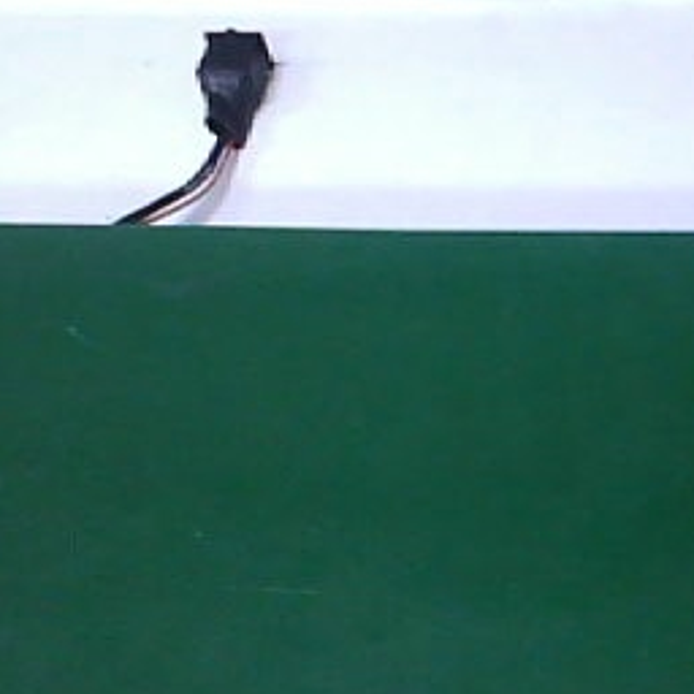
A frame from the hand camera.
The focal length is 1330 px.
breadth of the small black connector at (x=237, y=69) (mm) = 22
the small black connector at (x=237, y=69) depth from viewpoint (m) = 0.44
